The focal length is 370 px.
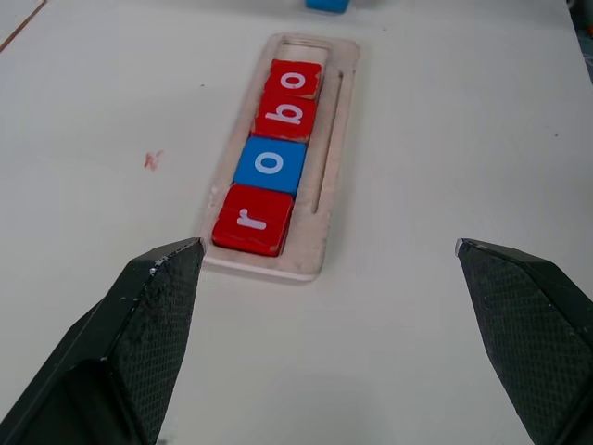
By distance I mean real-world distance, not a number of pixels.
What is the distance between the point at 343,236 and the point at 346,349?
51 millimetres

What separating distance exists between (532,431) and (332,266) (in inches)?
3.90

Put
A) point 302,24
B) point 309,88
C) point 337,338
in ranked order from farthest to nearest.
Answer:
point 302,24 → point 309,88 → point 337,338

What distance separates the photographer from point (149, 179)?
17.8 cm

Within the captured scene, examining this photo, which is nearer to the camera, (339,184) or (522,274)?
(522,274)

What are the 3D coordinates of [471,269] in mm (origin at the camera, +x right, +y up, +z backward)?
(45, -12, -94)

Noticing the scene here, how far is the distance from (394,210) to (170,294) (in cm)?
12.9

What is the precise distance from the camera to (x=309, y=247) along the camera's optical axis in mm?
165

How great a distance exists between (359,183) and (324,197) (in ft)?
0.07

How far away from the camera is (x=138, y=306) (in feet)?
0.21

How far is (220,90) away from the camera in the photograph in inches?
8.39

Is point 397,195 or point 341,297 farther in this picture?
point 397,195

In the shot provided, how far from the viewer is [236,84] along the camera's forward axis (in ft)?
0.71

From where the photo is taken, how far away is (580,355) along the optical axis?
0.193 ft

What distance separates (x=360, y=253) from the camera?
0.548 feet

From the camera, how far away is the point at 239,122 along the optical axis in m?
0.20

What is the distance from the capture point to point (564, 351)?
0.204 feet

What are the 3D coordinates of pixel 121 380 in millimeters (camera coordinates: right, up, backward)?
(-28, -25, -58)

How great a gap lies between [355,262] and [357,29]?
17.7 centimetres

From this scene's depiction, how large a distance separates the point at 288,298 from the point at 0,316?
4.47 inches

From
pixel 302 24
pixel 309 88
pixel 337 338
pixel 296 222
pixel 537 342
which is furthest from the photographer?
pixel 302 24

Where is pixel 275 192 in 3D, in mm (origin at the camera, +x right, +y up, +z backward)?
(-10, 15, -174)
